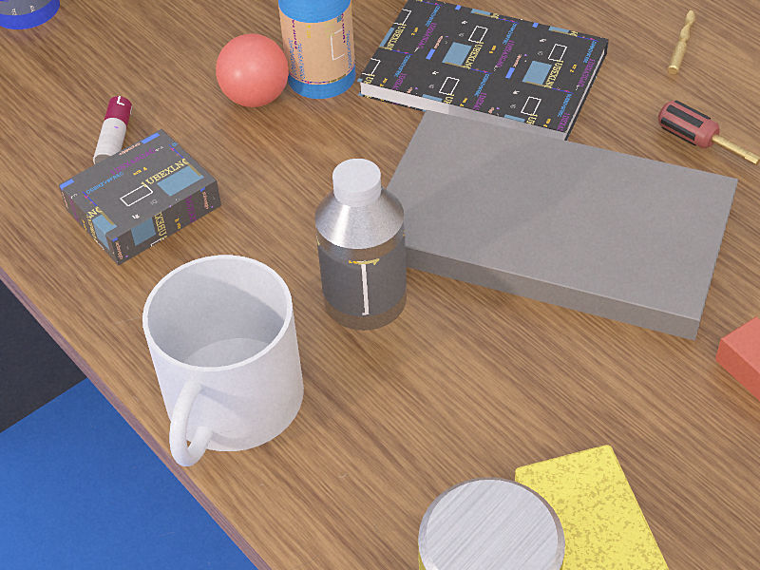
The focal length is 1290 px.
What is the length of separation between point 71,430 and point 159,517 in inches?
7.69

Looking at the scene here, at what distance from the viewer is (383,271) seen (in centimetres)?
83.5

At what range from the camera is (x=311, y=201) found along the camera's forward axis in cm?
95.7

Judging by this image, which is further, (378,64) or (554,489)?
(378,64)

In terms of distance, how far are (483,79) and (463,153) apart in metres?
0.093

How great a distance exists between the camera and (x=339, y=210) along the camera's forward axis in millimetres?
810

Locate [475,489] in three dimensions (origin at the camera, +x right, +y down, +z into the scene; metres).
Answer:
(0.049, 0.106, 0.666)

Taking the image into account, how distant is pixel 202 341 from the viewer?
2.831ft

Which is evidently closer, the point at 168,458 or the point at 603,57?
the point at 168,458

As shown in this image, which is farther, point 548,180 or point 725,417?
point 548,180

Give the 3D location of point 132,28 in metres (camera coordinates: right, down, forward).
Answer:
(-0.210, -0.218, 1.096)

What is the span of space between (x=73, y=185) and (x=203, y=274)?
17.6 centimetres

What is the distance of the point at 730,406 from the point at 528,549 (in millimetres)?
243

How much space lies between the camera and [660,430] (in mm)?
816

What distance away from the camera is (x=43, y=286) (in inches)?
35.93

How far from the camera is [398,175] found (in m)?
0.939

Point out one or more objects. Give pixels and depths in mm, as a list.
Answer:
- bottle (361, 248): 813 mm
- screwdriver (697, 129): 964 mm

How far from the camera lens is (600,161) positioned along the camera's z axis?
94.0 centimetres
